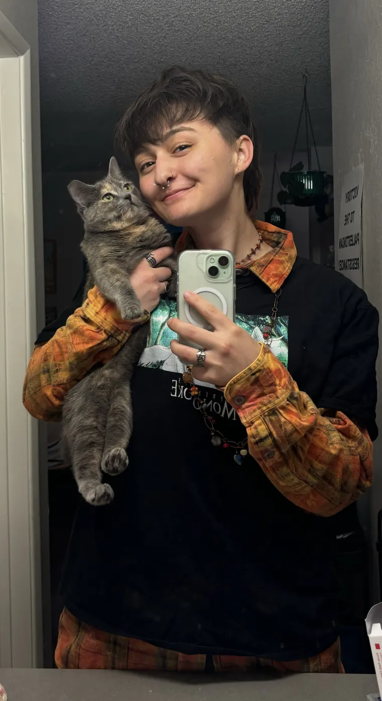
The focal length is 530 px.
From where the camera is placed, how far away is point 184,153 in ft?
2.05

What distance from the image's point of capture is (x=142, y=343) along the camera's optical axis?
2.17 ft

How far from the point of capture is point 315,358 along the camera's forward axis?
62 centimetres

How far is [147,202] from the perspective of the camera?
2.33ft

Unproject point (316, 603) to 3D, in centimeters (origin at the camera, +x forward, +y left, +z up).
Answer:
(64, -15, -31)

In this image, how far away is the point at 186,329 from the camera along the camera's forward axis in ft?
1.65

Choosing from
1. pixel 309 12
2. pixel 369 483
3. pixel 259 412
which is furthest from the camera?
pixel 309 12

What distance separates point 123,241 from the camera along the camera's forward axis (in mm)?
724

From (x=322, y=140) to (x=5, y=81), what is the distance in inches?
18.6

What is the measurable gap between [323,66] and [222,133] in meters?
0.27

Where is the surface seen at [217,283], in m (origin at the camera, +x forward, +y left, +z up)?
(0.55, -0.03, 0.07)

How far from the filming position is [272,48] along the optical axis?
78 cm

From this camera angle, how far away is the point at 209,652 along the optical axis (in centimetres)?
65

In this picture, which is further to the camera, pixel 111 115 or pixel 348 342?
pixel 111 115

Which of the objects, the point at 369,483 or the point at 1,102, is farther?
the point at 1,102

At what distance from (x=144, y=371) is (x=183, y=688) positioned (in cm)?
39

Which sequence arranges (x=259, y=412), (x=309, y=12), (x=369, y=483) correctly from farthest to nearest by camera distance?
(x=309, y=12), (x=369, y=483), (x=259, y=412)

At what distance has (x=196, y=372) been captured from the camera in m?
0.54

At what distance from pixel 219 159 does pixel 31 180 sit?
323 mm

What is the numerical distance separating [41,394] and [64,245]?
24cm

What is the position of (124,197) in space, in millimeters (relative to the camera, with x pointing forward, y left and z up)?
(735, 92, 211)

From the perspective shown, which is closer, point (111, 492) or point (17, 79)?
point (111, 492)

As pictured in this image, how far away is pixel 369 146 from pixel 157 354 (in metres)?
0.41
